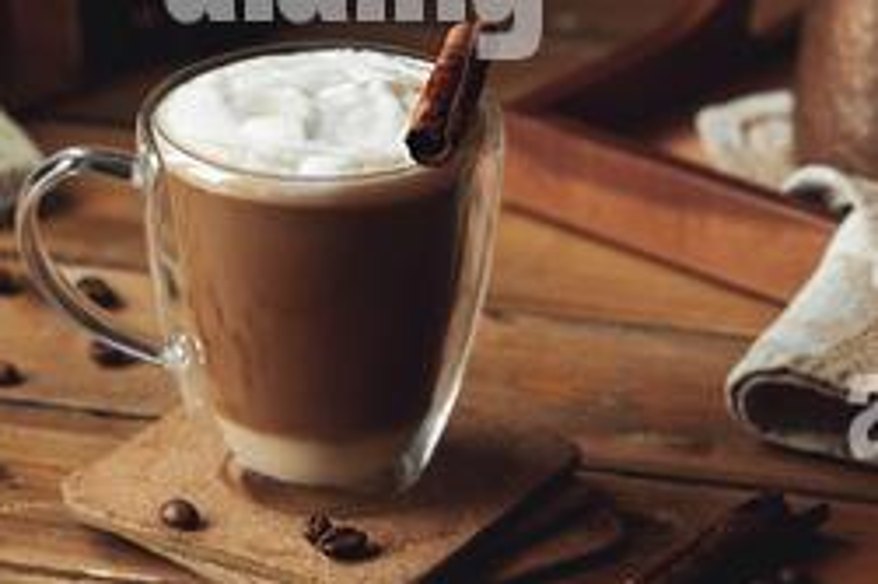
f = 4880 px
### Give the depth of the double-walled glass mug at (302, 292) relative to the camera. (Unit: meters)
1.099 meters

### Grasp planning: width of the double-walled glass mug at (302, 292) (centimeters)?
10.7 centimeters

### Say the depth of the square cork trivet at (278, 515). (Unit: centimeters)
111.8 centimeters

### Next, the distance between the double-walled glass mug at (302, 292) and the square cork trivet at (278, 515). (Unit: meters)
0.056 meters

